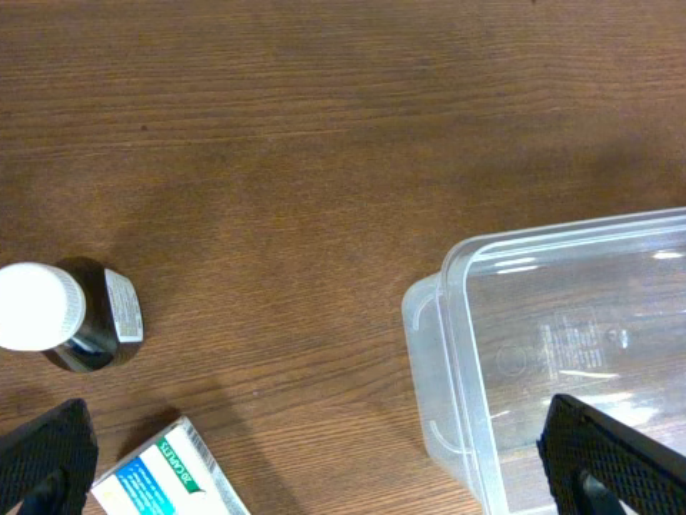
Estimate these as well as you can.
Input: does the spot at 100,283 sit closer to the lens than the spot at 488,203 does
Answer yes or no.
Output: Yes
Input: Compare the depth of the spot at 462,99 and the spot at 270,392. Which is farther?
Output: The spot at 462,99
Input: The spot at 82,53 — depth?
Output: 28.1 cm
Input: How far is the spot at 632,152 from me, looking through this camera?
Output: 34.5 cm
